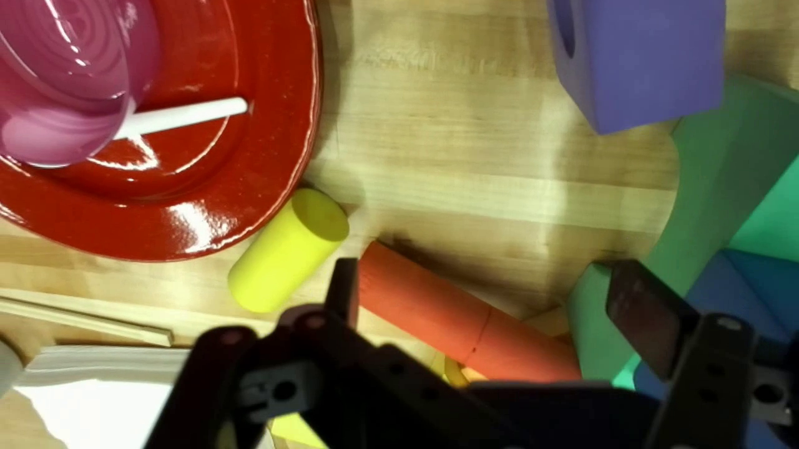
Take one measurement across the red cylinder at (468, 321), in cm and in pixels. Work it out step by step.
Real size ≈ 3.6 cm
Edge pixels: (450, 357), (480, 300)
Apparent size = √((480 - 450)² + (357 - 300)²) = 64 px
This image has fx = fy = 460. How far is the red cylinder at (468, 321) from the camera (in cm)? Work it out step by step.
Depth = focal length · real size / apparent size = 460 · 3.6 / 64 = 25.9 cm
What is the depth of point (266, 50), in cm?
21.2
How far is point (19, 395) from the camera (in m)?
0.435
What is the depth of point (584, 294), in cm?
25.5
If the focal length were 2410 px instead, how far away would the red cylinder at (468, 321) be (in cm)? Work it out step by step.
Depth = focal length · real size / apparent size = 2410 · 3.6 / 64 = 135.6 cm
